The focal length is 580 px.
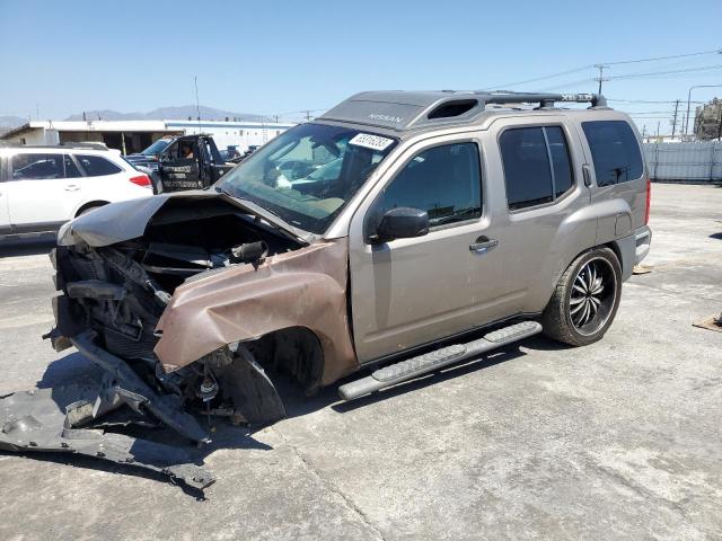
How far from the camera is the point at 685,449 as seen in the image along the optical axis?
350cm

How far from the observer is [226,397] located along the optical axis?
11.7 feet

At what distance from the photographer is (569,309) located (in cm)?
486

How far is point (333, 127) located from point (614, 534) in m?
3.24

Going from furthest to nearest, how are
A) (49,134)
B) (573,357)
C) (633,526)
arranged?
(49,134)
(573,357)
(633,526)

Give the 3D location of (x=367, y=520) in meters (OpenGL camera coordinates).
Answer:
(0.03, -1.24, -2.86)

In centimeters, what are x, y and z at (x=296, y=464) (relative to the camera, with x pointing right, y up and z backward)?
(-37, -112, -330)

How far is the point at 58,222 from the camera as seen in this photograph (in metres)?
9.63

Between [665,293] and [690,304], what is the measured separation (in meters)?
0.49

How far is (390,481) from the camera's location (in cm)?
316

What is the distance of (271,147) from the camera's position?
477cm

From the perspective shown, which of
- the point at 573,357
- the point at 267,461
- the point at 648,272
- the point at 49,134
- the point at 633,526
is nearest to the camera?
the point at 633,526

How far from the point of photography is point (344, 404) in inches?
158

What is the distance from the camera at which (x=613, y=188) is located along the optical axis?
5027 mm

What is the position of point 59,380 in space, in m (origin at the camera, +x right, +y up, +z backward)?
(-2.33, -0.85, -4.45)

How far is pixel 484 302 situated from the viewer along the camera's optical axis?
4.25m

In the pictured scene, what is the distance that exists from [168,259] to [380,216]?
137 cm

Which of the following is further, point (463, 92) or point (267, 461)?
point (463, 92)

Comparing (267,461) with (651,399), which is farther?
(651,399)

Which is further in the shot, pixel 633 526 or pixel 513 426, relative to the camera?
pixel 513 426

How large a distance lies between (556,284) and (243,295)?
9.07ft

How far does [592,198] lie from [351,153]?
2168 mm

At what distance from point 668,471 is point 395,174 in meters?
2.38
